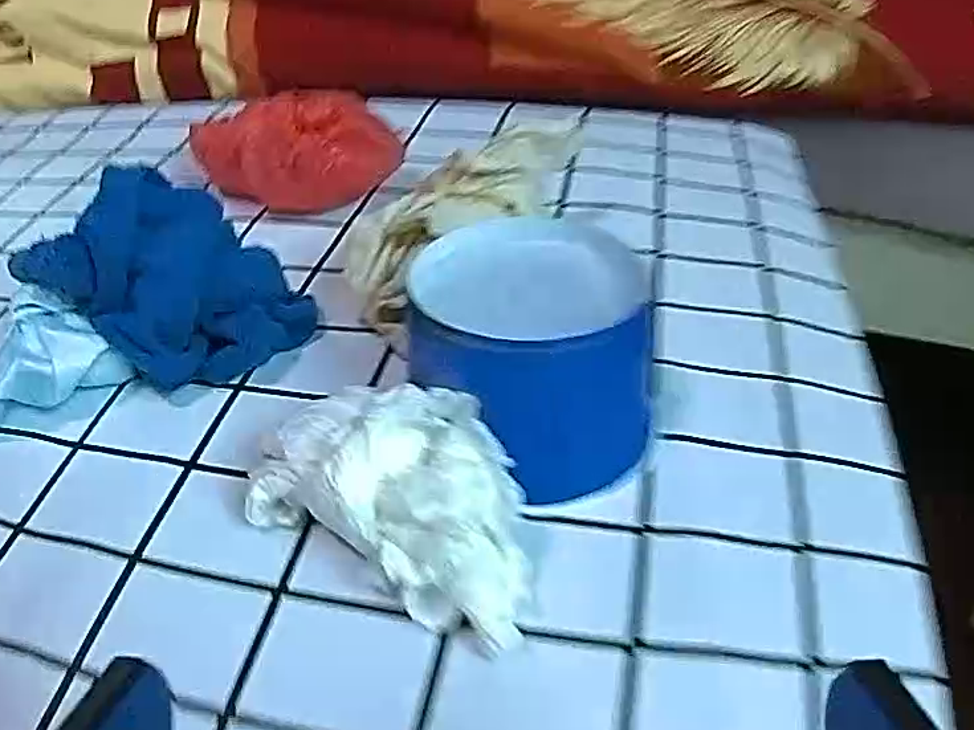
> the move from the tissue at 402,497 to the cup at 530,358 in camera left/right, up/down, forward/back? No need to be exact.
3cm to the right, 3cm up, 1cm forward
> Is the tissue more than 2cm wide?
yes
